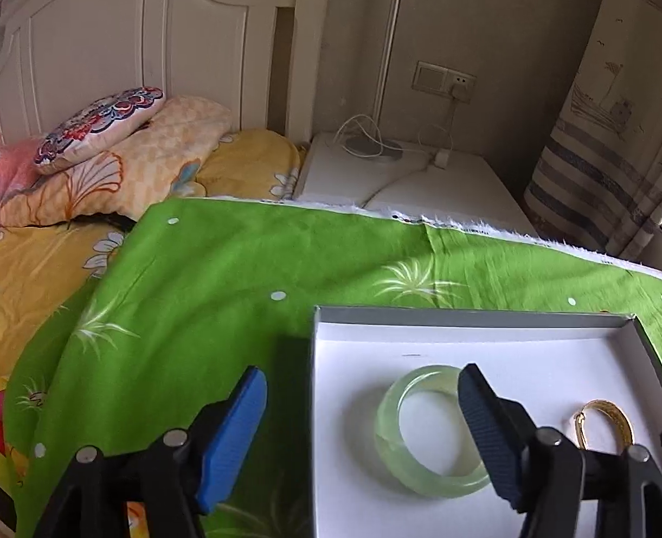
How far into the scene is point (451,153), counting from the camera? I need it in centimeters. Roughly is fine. Looks like 89 cm.
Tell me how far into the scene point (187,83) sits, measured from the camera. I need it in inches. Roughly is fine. Around 31 in.
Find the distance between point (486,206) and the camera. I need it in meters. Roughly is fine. Point (486,206) sits about 0.68 m away.
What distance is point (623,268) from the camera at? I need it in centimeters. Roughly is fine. Depth: 32 cm.
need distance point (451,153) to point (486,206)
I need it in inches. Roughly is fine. Around 11 in, point to point.
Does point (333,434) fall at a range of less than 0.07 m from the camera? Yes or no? no
